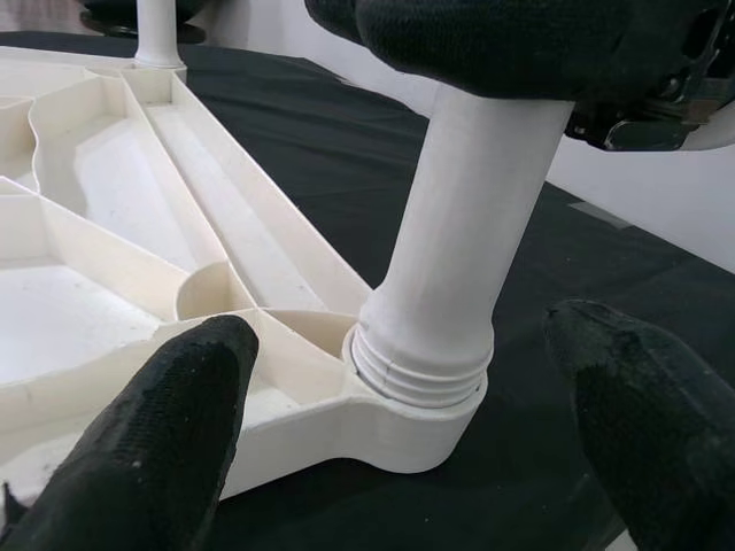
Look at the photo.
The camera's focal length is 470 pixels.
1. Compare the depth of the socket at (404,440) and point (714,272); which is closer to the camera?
Looks like the socket at (404,440).
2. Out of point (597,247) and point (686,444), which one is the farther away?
Point (597,247) is farther.
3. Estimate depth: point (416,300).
That's 0.157 metres.
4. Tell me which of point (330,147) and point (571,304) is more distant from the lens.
Point (330,147), by depth.
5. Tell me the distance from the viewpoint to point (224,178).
Approximately 0.371 metres.
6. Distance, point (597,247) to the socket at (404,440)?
~0.341 metres
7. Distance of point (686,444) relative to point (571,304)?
Close to 0.036 metres.
